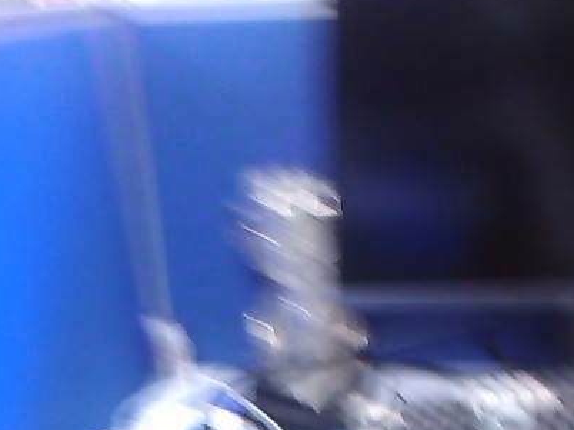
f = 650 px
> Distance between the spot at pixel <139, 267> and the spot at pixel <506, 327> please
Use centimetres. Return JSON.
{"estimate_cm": 45.2}
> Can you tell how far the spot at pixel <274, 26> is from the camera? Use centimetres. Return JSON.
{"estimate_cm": 69.4}
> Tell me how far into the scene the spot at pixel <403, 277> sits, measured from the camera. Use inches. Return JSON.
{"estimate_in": 24.4}
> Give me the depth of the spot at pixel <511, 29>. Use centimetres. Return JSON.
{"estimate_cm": 54.1}
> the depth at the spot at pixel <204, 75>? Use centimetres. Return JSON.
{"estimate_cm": 71.6}
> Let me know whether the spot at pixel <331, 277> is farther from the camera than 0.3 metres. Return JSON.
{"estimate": true}
